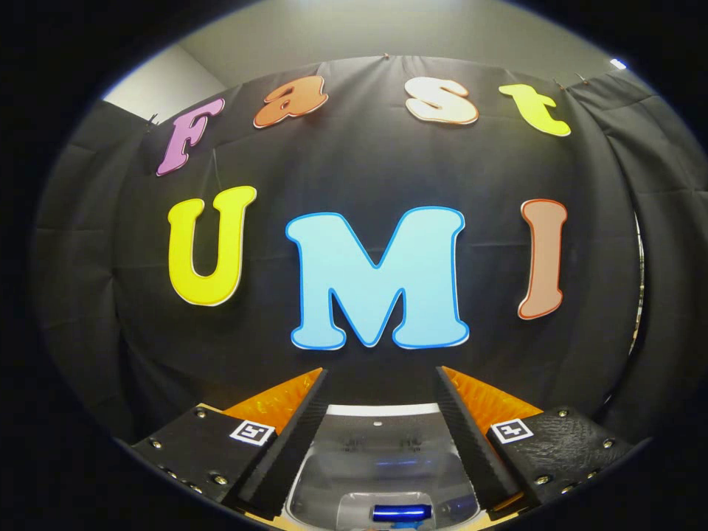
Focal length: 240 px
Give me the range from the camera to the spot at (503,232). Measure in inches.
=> ~14.9 inches
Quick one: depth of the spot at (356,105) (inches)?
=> ~17.0 inches
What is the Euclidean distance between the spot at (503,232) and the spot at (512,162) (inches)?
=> ~7.4 inches
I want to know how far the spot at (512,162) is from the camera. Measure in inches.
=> ~14.7 inches
